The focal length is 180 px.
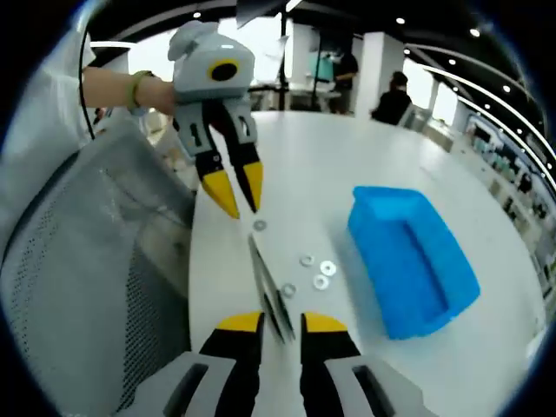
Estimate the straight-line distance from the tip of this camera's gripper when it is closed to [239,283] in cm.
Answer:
5.9

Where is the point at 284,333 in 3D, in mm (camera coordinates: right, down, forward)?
(4, 94, 135)

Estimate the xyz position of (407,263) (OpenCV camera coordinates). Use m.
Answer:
(0.157, 0.051, 0.183)

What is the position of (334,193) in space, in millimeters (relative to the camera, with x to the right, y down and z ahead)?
(84, -44, 273)

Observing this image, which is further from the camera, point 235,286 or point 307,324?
point 235,286

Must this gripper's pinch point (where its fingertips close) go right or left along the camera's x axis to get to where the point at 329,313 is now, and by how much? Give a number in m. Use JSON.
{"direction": "right", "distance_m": 0.041}

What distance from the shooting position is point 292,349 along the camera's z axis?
0.13 meters

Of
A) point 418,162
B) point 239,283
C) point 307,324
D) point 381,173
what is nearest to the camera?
point 307,324

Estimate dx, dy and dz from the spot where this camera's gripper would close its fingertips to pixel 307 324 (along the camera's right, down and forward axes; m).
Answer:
(0.011, -0.007, -0.038)

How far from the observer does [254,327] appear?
0.273ft

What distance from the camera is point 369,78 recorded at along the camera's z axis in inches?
96.00

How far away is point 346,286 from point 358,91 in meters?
4.26

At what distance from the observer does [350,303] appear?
0.15 meters

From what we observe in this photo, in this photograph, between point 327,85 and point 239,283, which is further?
point 327,85

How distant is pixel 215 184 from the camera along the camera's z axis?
0.508ft

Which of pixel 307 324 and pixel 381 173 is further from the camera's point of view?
pixel 381 173

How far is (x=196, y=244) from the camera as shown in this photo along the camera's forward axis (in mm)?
192

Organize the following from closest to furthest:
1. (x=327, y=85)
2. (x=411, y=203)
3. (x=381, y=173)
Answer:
(x=411, y=203) → (x=381, y=173) → (x=327, y=85)

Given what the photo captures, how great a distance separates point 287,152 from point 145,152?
27.1cm

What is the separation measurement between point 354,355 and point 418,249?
0.692 ft

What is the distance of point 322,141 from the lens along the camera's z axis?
1.401ft

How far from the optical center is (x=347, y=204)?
0.838ft

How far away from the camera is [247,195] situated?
7.01 inches

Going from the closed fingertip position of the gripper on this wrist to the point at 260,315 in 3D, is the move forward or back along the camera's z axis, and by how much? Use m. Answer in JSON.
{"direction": "back", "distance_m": 0.027}

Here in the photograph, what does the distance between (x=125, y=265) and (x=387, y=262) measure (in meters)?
0.28

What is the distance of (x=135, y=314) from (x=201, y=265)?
99mm

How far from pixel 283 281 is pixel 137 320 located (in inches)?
6.54
